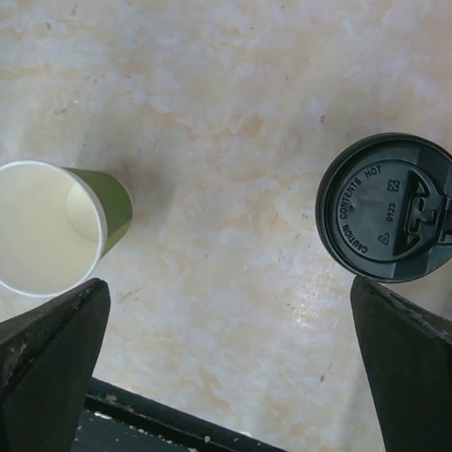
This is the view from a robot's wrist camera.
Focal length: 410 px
So how far away from us is the black lid in this picture? In inches, please. A rough figure will do. About 9 inches.
How far apart are the jaw tips and the cup at (50, 212)? In inches, please. A rough figure will do. About 10 inches.
Looking at the gripper, is the black lid off to its left or its right? Right.
